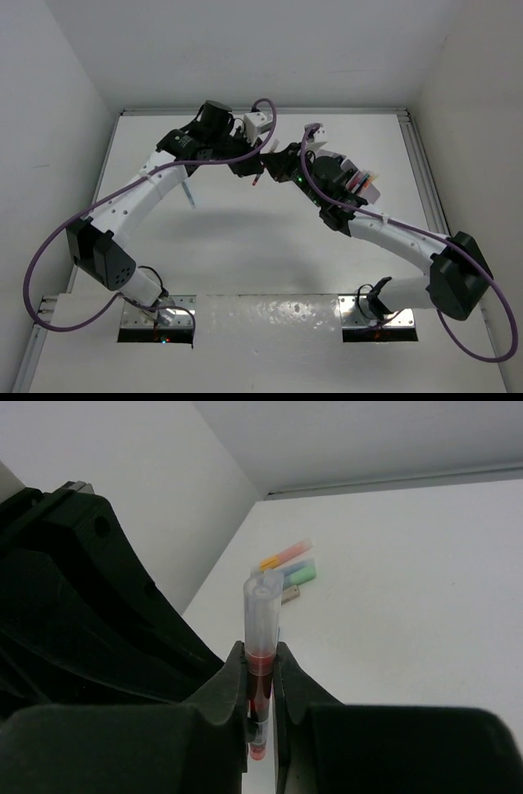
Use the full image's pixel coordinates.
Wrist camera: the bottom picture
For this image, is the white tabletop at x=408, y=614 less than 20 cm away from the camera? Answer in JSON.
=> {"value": false}
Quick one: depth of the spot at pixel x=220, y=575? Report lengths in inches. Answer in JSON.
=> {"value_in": 29.2}
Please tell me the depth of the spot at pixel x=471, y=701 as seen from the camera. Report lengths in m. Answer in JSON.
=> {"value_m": 0.333}
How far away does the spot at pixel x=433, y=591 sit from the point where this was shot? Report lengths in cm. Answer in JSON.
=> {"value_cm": 42.5}
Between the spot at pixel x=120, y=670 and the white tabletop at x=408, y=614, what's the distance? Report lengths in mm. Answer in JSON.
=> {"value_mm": 396}
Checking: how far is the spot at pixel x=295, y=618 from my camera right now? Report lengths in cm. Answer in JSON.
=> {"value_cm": 53.8}
